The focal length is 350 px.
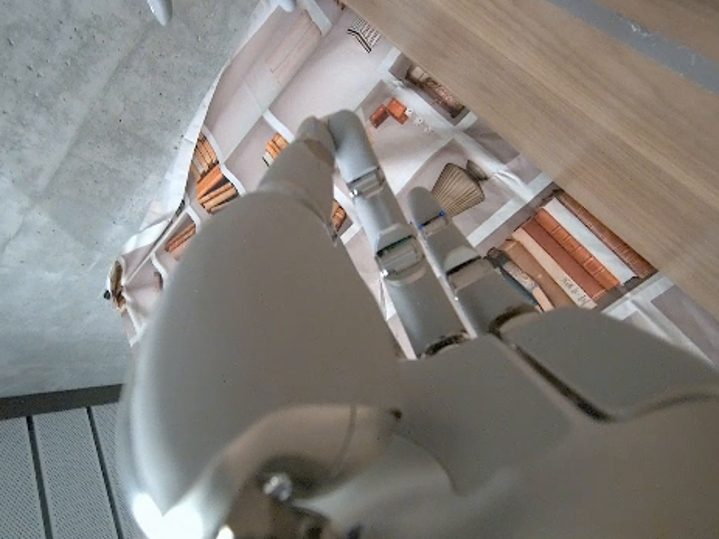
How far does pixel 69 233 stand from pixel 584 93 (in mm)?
1084

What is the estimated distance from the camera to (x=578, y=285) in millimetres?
457

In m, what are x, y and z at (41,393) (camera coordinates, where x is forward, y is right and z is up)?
(1.166, -1.187, -0.425)

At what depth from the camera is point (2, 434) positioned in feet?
3.35

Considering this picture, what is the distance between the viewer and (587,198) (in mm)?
432

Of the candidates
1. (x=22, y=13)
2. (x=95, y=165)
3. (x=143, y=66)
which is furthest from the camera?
(x=95, y=165)

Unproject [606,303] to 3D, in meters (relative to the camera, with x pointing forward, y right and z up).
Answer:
(0.442, 0.290, -0.038)

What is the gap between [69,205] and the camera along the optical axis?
0.79 metres

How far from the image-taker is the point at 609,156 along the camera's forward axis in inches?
13.33

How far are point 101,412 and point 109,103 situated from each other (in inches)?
46.47

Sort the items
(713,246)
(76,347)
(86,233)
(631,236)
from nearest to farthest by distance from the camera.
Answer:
(713,246) → (631,236) → (86,233) → (76,347)

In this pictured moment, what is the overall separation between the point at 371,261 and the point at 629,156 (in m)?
0.35

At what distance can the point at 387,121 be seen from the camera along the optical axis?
0.63 meters

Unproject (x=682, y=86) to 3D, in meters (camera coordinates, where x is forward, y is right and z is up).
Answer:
(0.228, 0.190, 0.100)

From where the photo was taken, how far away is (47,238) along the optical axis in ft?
2.65

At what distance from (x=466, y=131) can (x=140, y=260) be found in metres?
0.83

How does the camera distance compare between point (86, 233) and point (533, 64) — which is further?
point (86, 233)

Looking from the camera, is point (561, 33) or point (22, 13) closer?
point (561, 33)

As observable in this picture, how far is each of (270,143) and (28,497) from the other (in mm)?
1270

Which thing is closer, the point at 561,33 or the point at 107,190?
the point at 561,33

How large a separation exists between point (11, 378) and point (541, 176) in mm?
1562

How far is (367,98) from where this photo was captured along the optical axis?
0.65 meters

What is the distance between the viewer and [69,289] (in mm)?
947
